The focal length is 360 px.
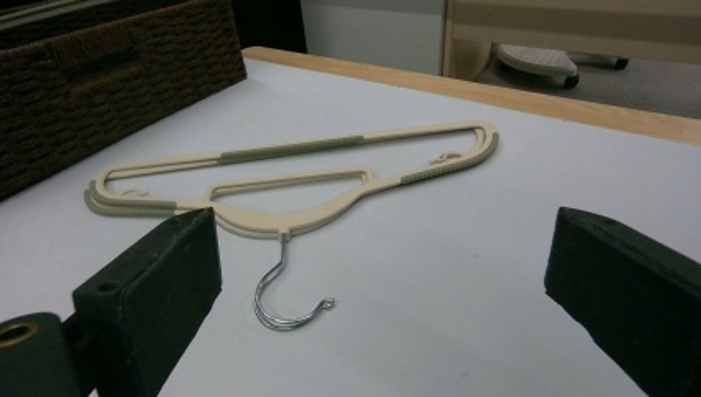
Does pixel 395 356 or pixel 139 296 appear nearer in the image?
pixel 139 296

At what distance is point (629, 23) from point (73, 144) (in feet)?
4.747

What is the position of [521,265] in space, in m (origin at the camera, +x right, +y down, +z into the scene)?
(0.118, 0.046, 0.246)

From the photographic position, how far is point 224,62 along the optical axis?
20.04 inches

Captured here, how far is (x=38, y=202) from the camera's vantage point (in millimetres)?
356

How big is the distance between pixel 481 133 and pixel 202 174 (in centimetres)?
28.8

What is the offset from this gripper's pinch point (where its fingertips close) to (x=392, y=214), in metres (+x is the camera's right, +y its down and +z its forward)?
(0.026, 0.007, 0.184)

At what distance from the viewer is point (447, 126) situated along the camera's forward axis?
14.82 inches

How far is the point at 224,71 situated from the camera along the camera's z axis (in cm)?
51.5

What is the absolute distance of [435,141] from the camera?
369mm

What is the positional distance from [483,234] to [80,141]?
1.407 feet

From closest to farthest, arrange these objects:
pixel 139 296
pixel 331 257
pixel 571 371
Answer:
pixel 139 296, pixel 571 371, pixel 331 257

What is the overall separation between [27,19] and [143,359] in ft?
2.244

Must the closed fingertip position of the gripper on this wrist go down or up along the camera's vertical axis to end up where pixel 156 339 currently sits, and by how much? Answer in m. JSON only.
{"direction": "down", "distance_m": 0.020}

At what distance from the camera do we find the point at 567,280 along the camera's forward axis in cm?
8.6

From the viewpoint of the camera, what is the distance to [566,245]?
0.085 metres

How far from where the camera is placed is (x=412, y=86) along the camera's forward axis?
51.7 cm

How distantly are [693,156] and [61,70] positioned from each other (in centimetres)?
60.4

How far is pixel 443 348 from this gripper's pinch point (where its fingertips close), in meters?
0.134

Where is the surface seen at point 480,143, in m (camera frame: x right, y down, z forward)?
(0.129, -0.054, 0.354)

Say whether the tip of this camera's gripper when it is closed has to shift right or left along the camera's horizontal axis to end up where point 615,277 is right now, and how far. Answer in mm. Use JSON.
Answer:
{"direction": "right", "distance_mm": 45}

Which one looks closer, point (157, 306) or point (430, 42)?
point (157, 306)

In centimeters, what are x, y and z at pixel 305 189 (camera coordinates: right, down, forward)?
(-4.1, -0.8, 33.2)

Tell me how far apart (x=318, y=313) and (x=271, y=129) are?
0.255 meters

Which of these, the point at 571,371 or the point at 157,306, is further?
the point at 571,371

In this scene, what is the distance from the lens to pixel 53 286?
271 millimetres

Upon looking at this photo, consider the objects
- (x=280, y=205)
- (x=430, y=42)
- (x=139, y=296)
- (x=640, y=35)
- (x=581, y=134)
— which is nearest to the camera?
(x=139, y=296)
